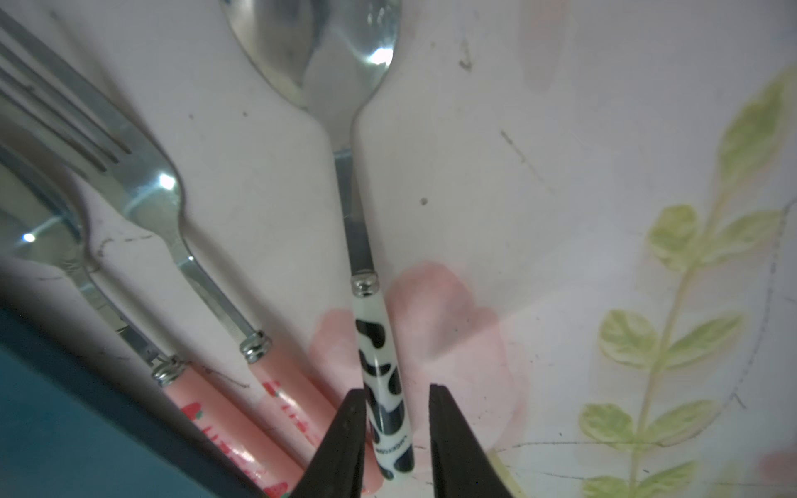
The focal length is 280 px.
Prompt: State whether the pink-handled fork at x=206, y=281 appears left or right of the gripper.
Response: left

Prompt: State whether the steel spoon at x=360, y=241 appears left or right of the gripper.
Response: left

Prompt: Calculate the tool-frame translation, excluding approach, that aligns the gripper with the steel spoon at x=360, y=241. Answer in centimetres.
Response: 1.1 centimetres left; 5.0 centimetres up

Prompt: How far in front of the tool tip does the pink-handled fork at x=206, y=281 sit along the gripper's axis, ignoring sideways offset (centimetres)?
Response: about 1.3 centimetres

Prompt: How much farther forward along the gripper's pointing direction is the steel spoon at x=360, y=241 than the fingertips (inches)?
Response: about 0.6 inches

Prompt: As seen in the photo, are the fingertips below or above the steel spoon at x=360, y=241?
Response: below

